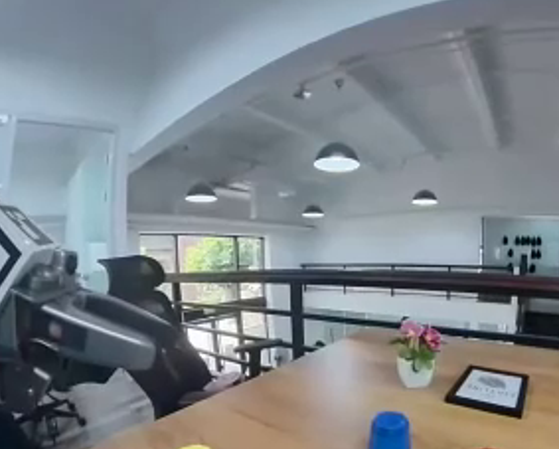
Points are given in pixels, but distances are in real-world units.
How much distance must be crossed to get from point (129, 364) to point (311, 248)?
7.400 meters

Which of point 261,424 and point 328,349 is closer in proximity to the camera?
point 261,424

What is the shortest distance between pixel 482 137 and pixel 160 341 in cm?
592.9

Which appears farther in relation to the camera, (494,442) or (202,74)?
(202,74)

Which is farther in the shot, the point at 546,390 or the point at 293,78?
the point at 293,78

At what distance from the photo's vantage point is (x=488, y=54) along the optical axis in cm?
308.8

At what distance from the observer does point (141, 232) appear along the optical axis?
5.585 metres

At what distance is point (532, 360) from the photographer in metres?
0.555

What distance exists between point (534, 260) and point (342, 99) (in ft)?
16.181

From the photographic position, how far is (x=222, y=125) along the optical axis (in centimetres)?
526.9

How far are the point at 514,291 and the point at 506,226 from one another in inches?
230.84

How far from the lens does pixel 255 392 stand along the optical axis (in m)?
0.587

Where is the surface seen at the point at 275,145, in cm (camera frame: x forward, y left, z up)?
(582.2, 9.8, 144.0)

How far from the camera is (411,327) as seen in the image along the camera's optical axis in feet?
1.755

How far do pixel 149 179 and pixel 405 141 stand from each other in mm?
4508

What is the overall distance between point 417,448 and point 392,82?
4.541 metres

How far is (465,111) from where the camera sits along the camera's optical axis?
165.48 inches

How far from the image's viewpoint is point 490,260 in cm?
533.7

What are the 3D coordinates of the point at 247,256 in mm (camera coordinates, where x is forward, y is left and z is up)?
(7106, 727, -699)

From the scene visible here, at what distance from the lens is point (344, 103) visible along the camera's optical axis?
4487 millimetres

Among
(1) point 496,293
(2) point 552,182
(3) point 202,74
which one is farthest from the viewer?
(2) point 552,182

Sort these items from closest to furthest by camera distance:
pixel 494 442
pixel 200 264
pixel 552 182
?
pixel 494 442
pixel 552 182
pixel 200 264

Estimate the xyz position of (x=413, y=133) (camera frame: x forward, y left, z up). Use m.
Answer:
(4.867, -2.143, 1.645)
